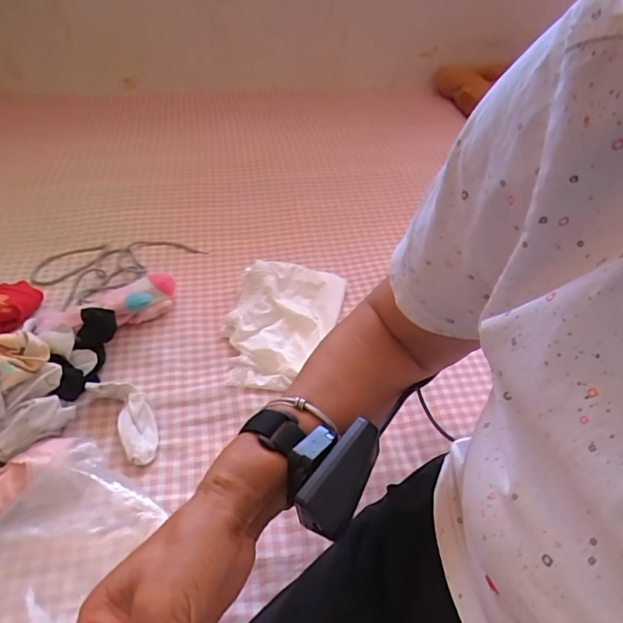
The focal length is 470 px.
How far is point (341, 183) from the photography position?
3.247 ft

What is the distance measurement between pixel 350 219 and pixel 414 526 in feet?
2.543

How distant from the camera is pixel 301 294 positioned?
732mm

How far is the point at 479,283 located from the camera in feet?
0.812

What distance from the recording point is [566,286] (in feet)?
0.598

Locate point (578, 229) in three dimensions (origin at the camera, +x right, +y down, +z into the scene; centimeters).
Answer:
(10.8, -3.3, 19.1)

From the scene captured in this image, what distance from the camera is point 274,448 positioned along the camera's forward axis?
0.301 m

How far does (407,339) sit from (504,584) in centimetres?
17.6

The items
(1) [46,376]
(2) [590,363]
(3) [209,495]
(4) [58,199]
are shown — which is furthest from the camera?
(4) [58,199]

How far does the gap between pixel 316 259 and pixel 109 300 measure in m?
0.530

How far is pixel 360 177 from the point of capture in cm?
99.7

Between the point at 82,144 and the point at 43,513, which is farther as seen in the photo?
the point at 82,144

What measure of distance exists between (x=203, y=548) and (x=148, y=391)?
39.9 centimetres

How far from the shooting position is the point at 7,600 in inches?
17.00

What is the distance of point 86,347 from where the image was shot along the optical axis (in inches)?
24.43

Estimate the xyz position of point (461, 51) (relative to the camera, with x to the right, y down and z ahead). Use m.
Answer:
(0.414, -0.718, 1.303)

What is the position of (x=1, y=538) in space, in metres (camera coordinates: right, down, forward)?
(-0.300, 0.219, 0.456)

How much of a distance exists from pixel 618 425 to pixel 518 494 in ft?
0.189

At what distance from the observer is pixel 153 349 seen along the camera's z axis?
0.666 metres

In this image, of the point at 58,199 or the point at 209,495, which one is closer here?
the point at 209,495

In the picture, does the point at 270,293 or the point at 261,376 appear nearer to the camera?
the point at 261,376

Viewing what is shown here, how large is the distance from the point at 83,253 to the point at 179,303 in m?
0.221

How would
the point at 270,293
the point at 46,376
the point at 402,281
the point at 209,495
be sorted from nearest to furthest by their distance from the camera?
the point at 209,495
the point at 402,281
the point at 46,376
the point at 270,293
